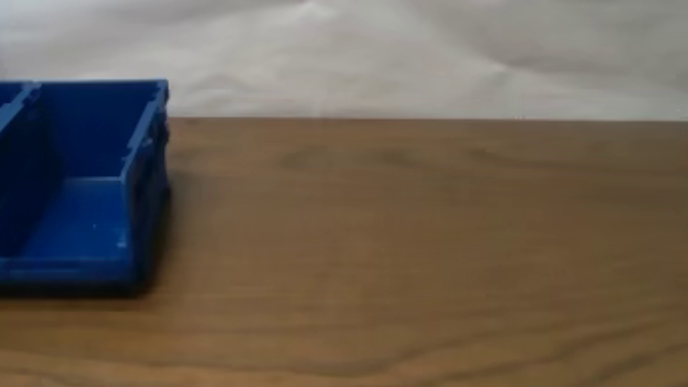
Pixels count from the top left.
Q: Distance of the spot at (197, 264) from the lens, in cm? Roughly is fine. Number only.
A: 41
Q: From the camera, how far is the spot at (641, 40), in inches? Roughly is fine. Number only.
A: 23
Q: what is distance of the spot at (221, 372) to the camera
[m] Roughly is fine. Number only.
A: 0.33
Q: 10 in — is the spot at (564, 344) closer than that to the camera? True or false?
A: false
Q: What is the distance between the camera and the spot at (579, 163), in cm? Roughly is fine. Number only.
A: 56
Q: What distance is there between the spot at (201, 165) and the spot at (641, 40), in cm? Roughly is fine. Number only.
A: 40
